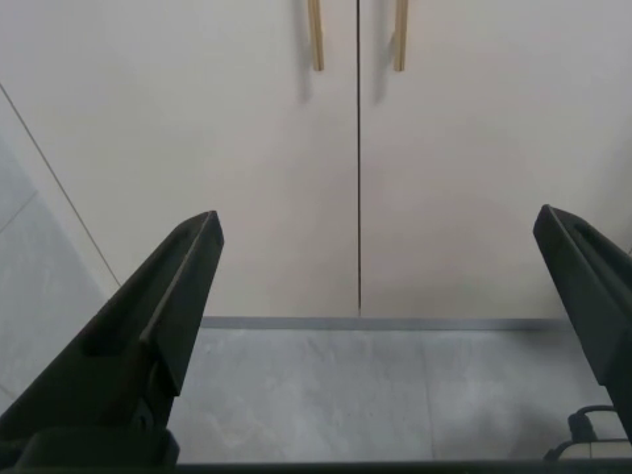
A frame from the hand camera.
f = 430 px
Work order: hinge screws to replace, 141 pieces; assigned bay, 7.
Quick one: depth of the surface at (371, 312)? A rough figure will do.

664 millimetres

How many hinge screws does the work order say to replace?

The work order says to replace 141 hinge screws.

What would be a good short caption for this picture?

Gripper facing a closed white cupboard

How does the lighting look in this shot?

Dim and soft, with faint shadows

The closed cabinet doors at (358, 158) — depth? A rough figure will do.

475 millimetres

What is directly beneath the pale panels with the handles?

A thin grey strip runs beneath the pale panels, with a grey tiled surface below it.

